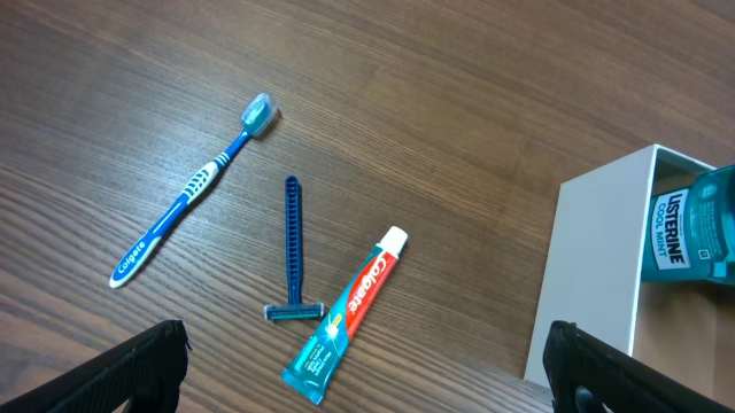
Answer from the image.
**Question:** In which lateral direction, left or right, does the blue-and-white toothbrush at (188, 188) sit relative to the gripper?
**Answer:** Left

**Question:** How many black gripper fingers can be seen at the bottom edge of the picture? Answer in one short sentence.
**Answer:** There are two black gripper fingers.

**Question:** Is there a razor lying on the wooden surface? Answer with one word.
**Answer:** Yes

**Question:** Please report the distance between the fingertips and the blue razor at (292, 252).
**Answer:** 20.8 centimetres

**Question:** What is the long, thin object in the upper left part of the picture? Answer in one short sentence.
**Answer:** It is a blue and white toothbrush.

